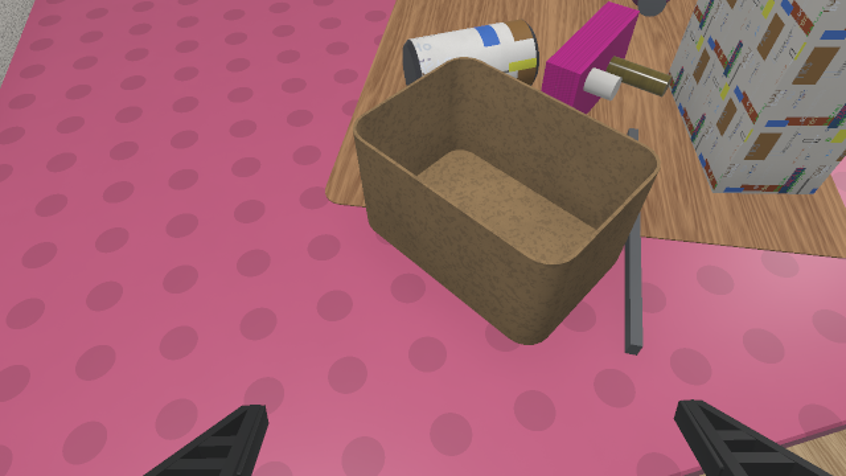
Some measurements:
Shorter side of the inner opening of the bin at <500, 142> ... 12 centimetres
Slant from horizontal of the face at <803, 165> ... 90°
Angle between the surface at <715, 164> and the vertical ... 0°
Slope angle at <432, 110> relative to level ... 90°
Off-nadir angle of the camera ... 38°
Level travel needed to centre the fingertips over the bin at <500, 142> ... 23 centimetres
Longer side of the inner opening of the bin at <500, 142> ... 18 centimetres
